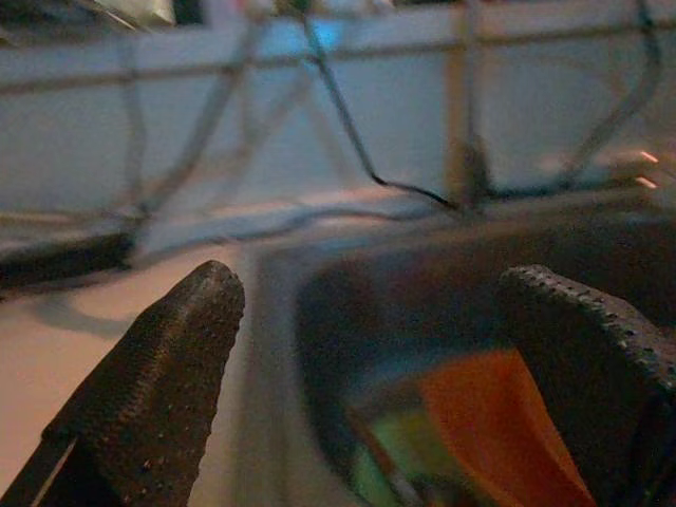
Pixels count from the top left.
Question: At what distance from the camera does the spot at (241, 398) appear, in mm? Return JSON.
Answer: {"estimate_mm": 240}

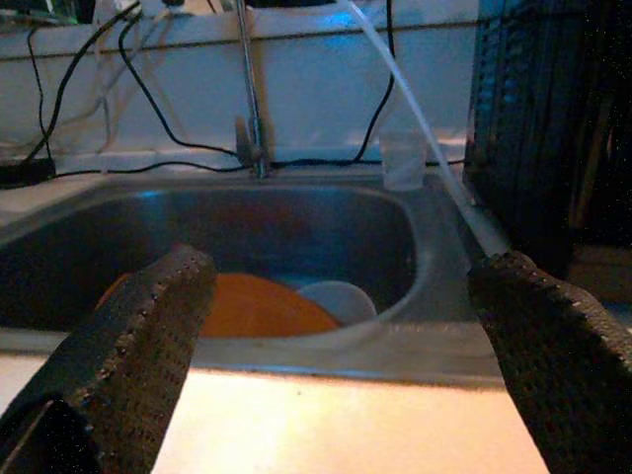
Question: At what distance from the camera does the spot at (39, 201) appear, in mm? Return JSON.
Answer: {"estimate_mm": 577}

